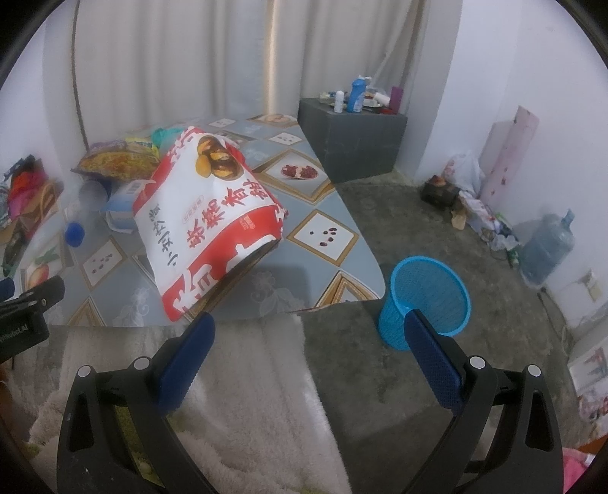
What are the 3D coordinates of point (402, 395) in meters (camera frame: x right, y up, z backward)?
(0.277, -0.417, -0.566)

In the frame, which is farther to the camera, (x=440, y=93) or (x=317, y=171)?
(x=440, y=93)

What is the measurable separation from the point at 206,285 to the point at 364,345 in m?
0.608

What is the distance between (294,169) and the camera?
15.81 inches

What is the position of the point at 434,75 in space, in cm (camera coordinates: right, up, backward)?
(69.3, 98.8, -88.7)

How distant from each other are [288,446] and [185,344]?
145 mm

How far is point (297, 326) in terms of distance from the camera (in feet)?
0.725

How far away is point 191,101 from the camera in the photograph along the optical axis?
0.954 m

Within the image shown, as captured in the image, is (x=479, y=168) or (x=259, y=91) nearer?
(x=259, y=91)

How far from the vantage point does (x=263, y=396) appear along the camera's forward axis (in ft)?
0.577

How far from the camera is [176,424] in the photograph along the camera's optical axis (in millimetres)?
140

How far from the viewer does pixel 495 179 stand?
41.70 inches

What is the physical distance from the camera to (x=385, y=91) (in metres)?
1.148

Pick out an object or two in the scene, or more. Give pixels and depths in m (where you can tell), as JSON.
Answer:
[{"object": "big red-and-white snack bag", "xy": [209, 224]}, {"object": "water jug", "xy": [547, 247]}, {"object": "blue mesh bin", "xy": [428, 300]}, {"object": "dark cabinet", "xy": [352, 141], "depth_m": 1.058}]

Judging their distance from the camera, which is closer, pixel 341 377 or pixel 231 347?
pixel 231 347

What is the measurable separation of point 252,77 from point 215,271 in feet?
3.968

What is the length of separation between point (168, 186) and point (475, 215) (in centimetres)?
138.9

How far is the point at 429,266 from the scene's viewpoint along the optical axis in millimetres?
628
